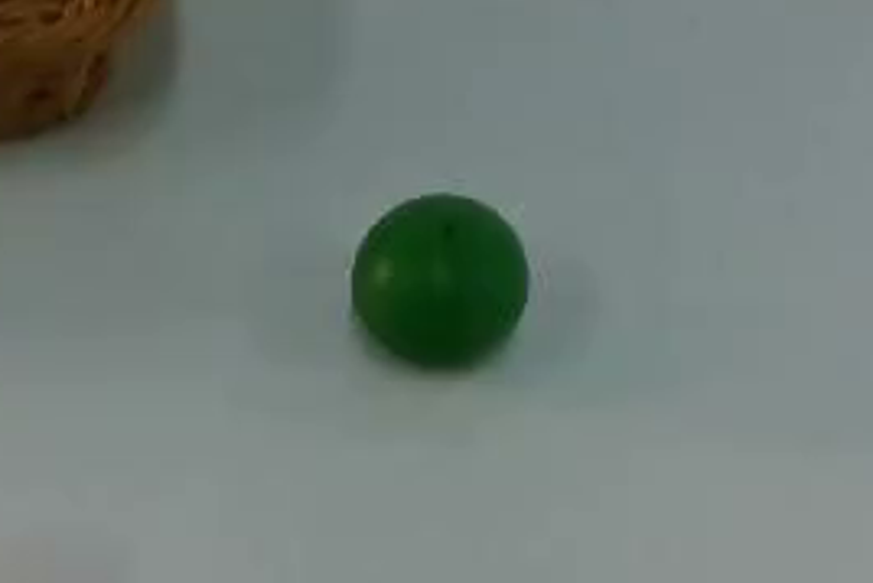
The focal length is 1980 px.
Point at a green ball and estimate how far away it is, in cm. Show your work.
Pixel: (441, 278)
Endpoints: (350, 281), (529, 281)
Size in pixels = 529 − 350 = 179 px
Real size ≈ 4.5 cm
Depth = focal length × real size / size in pixels = 1980 × 4.5 / 179 = 49.8 cm
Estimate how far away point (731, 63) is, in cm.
57.6
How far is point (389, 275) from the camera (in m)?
0.489
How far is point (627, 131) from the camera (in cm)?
55.9
